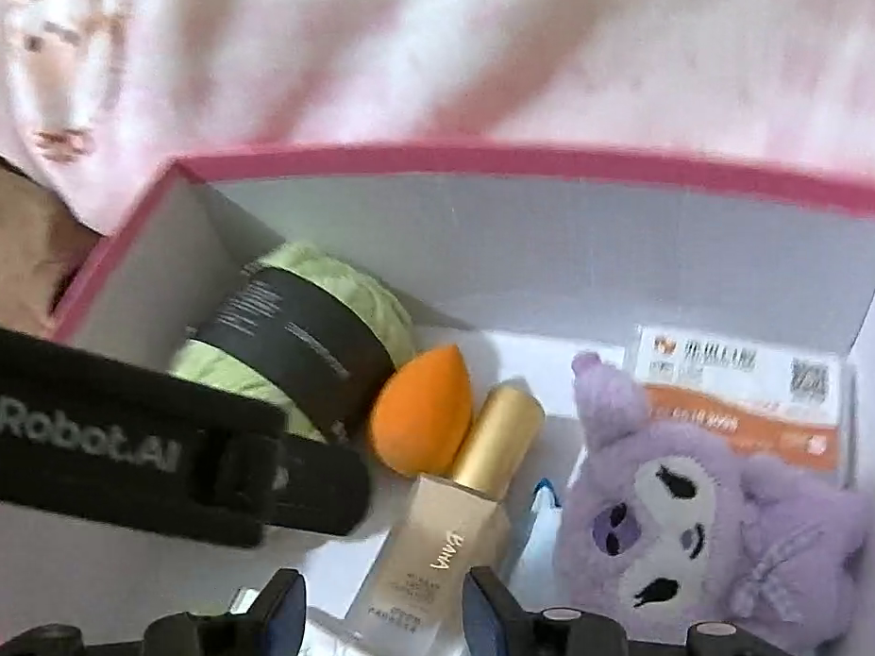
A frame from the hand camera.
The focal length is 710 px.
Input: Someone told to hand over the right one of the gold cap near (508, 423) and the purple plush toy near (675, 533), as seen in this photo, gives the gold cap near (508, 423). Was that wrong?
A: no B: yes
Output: B
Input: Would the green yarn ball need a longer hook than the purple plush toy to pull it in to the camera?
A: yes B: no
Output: A
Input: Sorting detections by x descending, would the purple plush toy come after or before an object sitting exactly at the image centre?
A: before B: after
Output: A
